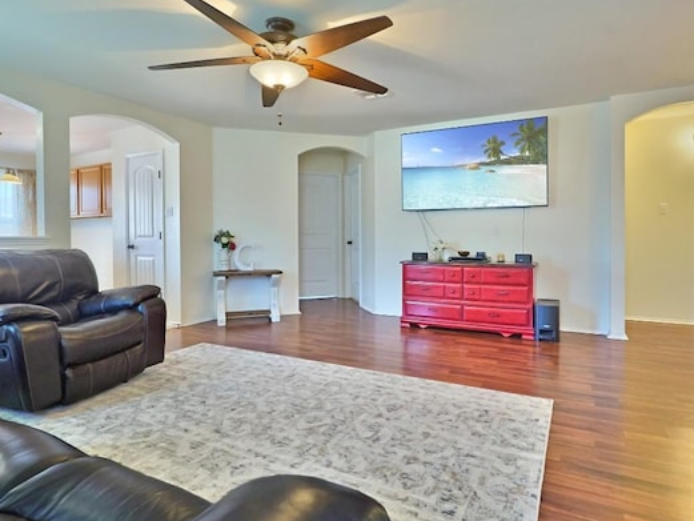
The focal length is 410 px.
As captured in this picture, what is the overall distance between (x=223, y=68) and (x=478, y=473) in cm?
343

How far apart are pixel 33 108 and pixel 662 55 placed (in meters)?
5.19

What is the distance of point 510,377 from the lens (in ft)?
9.94

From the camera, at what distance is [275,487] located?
71 cm

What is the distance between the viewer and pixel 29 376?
92.8 inches

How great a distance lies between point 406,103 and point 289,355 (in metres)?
2.83

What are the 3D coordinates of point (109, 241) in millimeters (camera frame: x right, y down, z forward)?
(-3800, -297, 6758)

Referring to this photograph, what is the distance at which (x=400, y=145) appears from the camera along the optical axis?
5419 mm

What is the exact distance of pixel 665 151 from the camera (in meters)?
4.83

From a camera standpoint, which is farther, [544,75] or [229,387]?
[544,75]

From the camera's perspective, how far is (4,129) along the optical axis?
574 centimetres

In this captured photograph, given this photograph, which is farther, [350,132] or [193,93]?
[350,132]

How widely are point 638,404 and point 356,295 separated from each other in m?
4.95

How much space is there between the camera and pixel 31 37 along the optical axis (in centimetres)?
297

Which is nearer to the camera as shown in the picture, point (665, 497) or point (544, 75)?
point (665, 497)

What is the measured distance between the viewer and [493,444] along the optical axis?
204 cm

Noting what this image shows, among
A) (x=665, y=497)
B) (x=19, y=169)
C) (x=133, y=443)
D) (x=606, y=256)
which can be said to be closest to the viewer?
(x=665, y=497)

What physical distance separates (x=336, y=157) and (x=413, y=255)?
3.04 m

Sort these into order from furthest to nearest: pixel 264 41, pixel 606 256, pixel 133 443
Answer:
1. pixel 606 256
2. pixel 264 41
3. pixel 133 443

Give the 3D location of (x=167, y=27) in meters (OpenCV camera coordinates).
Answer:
(-1.18, -1.53, 2.77)

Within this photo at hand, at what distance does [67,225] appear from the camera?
393cm

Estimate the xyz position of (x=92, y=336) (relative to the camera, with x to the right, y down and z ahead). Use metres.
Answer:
(-1.59, 0.48, 2.63)

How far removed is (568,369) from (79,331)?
349cm
